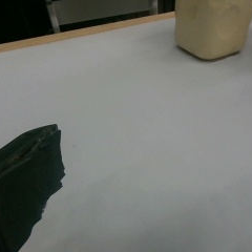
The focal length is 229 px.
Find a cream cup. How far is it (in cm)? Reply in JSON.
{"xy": [213, 25], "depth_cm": 27.2}
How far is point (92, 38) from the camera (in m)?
0.378
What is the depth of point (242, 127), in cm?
21.1
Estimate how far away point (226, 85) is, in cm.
26.5
